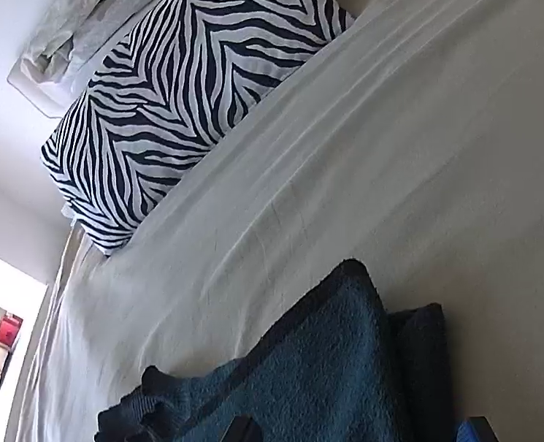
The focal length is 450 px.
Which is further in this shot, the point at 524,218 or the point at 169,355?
the point at 169,355

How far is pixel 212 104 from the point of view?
25.04 inches

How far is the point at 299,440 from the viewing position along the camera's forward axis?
18.8 cm

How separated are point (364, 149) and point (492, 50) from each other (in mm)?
105

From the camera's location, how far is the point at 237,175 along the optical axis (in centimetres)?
46.7

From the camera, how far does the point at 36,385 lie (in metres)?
0.82

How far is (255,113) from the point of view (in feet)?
1.80

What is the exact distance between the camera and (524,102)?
200 mm

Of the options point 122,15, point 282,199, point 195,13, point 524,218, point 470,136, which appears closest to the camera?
point 524,218

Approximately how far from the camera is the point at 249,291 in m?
0.31

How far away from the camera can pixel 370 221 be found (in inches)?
9.60

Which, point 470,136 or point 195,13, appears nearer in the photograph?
point 470,136

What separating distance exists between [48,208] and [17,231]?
205 mm

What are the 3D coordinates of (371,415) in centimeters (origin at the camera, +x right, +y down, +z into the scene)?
(3.8, 7.6, 16.3)

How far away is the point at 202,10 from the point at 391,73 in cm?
39.9

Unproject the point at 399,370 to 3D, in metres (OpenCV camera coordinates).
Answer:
(0.052, 0.061, 0.173)

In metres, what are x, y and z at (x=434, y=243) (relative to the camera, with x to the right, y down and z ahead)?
(0.075, 0.009, 0.201)

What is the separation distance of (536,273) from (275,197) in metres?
0.23

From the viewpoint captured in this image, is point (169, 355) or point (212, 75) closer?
point (169, 355)

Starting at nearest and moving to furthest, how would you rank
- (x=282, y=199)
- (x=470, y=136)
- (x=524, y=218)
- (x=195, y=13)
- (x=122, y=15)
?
(x=524, y=218), (x=470, y=136), (x=282, y=199), (x=195, y=13), (x=122, y=15)

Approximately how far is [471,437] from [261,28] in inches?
22.56

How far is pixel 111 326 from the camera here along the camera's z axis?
54.8 cm

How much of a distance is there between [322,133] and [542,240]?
0.23 meters
